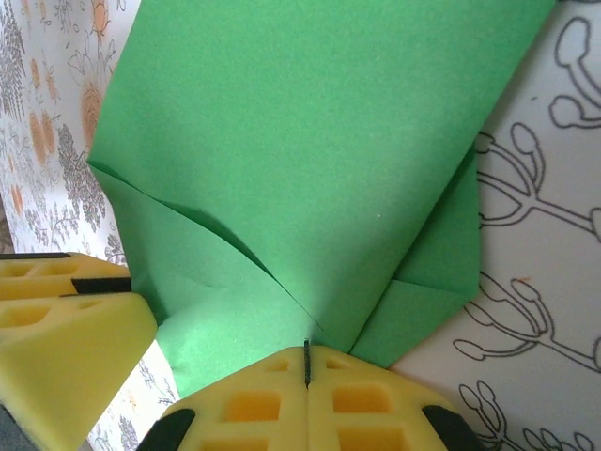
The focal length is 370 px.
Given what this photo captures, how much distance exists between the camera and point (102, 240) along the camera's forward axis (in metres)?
0.21

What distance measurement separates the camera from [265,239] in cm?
9.0

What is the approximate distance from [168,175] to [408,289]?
7.6cm

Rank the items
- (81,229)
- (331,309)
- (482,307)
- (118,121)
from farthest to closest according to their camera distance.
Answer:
1. (81,229)
2. (118,121)
3. (331,309)
4. (482,307)

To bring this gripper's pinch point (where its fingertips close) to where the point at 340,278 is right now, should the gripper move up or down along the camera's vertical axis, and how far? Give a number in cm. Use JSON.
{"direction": "up", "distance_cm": 2.4}

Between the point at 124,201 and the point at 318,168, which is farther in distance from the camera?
the point at 124,201

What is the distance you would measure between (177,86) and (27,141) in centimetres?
30.1

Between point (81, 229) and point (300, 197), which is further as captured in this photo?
point (81, 229)

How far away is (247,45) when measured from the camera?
79 mm

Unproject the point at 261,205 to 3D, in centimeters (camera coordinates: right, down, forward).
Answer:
(-1.0, -0.5, 8.8)

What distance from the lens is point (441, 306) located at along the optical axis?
65mm

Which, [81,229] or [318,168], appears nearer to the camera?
[318,168]

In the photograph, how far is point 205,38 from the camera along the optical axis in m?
0.09

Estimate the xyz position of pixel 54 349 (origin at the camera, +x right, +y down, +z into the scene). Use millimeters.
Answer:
(-59, 30, 86)

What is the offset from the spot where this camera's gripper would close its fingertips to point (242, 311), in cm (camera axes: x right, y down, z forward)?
(-1.8, -1.2, 0.9)

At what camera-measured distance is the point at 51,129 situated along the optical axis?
24.7 cm

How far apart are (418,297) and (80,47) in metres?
0.20

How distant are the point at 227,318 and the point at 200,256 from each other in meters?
0.02

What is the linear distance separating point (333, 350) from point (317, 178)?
0.04 m

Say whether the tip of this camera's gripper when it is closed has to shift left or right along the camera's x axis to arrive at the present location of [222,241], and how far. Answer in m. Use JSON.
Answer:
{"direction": "left", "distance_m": 0.023}

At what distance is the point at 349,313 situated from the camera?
0.08 metres

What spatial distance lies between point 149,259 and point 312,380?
0.07 metres

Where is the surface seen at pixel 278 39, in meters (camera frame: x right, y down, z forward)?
(-0.005, -0.037, 0.073)

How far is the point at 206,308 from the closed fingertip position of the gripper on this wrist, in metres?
0.04

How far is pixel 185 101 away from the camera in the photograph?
0.317 feet

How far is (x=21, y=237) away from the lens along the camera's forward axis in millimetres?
473

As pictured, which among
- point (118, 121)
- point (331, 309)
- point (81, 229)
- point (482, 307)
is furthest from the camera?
point (81, 229)
